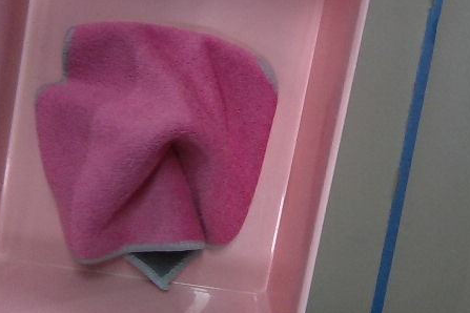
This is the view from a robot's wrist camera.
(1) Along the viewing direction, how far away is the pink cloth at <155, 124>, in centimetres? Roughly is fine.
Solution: approximately 34 cm
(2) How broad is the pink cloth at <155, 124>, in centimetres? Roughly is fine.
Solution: approximately 18 cm
